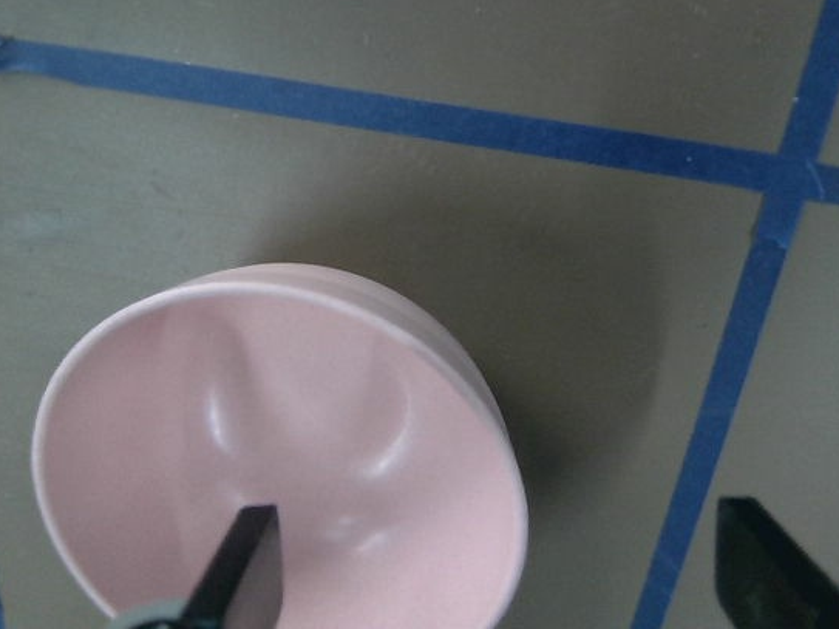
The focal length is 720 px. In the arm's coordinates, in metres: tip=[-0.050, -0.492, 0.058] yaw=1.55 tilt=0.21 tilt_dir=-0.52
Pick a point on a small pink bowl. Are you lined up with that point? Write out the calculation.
Small pink bowl: pixel (298, 388)
Where the gripper would land: (500, 409)
Offset right in the image ~ -0.059 m
Offset up in the image ~ 0.006 m
Image right, in the arm's axes = (cos(yaw), sin(yaw)) = (cos(1.55), sin(1.55)) = (0.021, 1.000)
Image up, in the arm's axes = (-sin(yaw), cos(yaw)) = (-1.000, 0.021)
Move = offset right * image right + offset up * image up = -0.059 * (0.021, 1.000) + 0.006 * (-1.000, 0.021) = (-0.007, -0.059) m
New position = tip + move = (-0.050, -0.492) + (-0.007, -0.059) = (-0.057, -0.551) m
Length of the move = sqrt((-0.007)**2 + (-0.059)**2) = 0.059 m
Lined up (within 0.02 m)? 0.059 >= 0.02, so no
